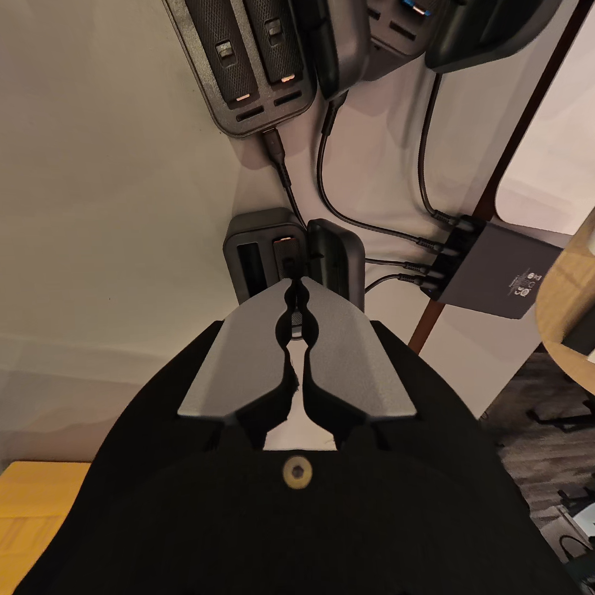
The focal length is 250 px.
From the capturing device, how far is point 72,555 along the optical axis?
0.139 feet

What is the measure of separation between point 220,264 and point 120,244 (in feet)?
0.221

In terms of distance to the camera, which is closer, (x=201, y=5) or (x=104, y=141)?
(x=201, y=5)

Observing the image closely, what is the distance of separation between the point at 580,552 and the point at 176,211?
17.703ft

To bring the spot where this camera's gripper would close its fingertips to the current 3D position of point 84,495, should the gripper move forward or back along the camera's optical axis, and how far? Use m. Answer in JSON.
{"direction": "back", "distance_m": 0.094}

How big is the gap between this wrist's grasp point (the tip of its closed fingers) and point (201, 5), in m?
0.114

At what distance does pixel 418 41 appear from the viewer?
0.105 m

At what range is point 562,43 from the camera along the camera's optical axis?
155 mm

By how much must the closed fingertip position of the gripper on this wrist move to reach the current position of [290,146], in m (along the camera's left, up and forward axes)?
(0.004, 0.088, 0.015)

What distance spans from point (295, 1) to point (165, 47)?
0.080 m

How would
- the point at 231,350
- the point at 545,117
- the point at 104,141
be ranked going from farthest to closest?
the point at 545,117 → the point at 104,141 → the point at 231,350

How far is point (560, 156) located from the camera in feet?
0.608

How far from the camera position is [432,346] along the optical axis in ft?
0.902

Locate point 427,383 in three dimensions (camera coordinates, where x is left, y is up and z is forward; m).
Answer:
(-0.037, -0.025, 0.072)

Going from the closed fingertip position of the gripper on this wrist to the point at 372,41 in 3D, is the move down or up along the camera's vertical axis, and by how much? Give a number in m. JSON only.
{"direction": "up", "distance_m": 0.097}

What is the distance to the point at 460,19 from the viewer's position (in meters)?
0.103

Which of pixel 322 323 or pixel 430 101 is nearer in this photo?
pixel 322 323

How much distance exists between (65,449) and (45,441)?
0.021 meters

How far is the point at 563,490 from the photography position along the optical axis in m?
2.870

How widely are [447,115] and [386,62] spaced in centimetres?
7.6

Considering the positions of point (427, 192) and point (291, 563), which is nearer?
point (291, 563)

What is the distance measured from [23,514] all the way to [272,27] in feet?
1.323

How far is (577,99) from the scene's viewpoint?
6.59 inches

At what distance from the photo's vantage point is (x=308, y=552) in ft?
0.131

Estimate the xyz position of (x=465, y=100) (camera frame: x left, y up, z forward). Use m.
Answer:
(-0.108, 0.127, 0.161)

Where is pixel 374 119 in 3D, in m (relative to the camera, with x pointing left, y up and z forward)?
(-0.049, 0.113, 0.159)

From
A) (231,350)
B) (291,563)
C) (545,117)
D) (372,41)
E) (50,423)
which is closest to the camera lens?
(291,563)
